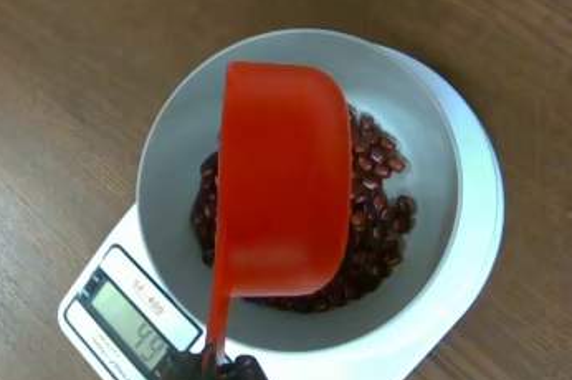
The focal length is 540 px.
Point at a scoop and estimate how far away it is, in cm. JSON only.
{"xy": [285, 157], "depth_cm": 9.9}
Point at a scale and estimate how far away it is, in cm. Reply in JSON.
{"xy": [123, 318], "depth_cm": 28.3}
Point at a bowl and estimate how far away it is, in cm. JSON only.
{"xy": [369, 326], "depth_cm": 18.3}
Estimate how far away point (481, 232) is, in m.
0.216
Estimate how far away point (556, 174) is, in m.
0.245
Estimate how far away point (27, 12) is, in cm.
36.3
